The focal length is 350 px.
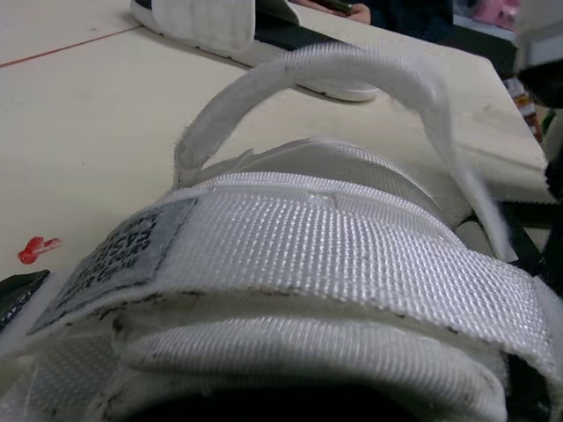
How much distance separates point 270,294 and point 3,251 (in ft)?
0.34

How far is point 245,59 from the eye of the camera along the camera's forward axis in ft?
0.87

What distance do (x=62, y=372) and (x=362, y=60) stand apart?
0.304ft

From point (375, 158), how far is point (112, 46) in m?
0.24

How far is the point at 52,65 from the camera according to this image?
0.676 feet

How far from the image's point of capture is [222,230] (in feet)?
0.20

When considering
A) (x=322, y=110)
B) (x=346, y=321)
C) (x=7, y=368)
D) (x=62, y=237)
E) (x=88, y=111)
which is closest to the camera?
(x=346, y=321)

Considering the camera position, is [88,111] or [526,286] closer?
[526,286]

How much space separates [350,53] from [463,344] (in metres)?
0.06

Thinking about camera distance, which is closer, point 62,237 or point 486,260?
point 486,260

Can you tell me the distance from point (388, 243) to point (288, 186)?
0.071 ft

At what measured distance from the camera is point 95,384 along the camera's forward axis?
0.220ft

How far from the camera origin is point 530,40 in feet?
0.37

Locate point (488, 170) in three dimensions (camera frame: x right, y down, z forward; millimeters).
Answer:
(143, -27, 239)

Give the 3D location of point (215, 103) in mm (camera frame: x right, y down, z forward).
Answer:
(-18, -28, 89)

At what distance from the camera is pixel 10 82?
7.18 inches

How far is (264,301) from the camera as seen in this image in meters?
0.05

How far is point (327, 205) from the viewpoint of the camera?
0.218ft

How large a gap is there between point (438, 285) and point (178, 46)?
28.5 cm

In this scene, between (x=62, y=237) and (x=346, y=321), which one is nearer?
(x=346, y=321)

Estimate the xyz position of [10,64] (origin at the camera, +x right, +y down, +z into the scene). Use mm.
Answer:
(-156, -83, 195)

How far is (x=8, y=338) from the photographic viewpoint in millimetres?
74

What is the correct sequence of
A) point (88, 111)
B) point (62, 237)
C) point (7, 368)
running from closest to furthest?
1. point (7, 368)
2. point (62, 237)
3. point (88, 111)
